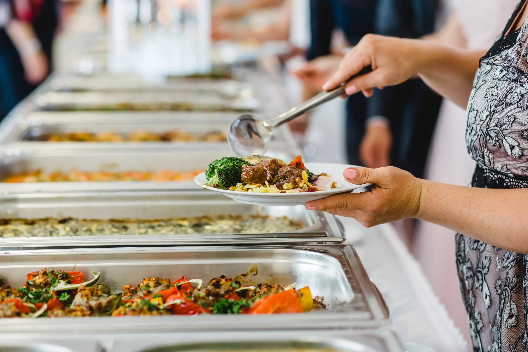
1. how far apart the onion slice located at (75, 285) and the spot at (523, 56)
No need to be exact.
61 centimeters.
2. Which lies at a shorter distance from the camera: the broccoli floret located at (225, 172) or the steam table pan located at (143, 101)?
The broccoli floret.
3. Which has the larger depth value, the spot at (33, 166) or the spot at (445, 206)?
The spot at (33, 166).
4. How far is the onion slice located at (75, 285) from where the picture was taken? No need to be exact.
85 centimeters.
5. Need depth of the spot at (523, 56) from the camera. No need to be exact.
84 centimeters.
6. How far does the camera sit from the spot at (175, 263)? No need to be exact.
89 centimeters.
